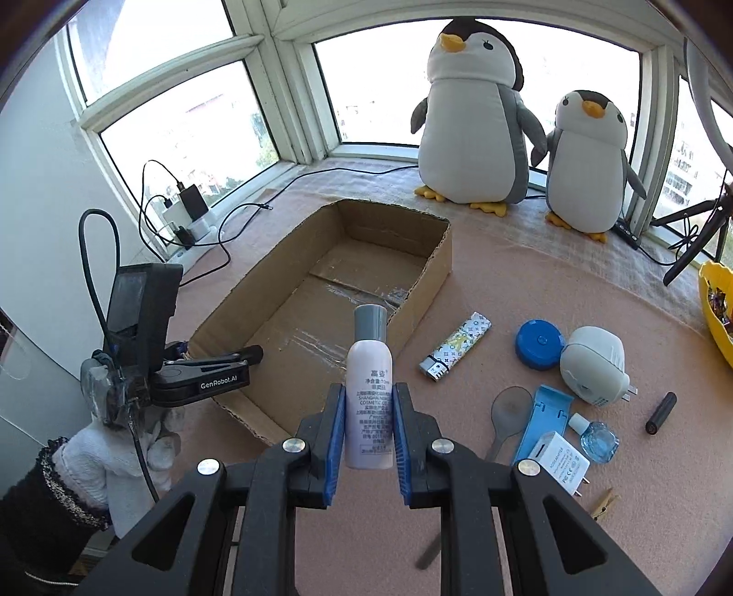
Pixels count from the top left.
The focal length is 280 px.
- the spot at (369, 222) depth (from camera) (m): 0.34
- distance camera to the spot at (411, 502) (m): 0.06
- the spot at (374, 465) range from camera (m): 0.10
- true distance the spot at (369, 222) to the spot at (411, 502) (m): 0.32
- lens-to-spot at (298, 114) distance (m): 0.52
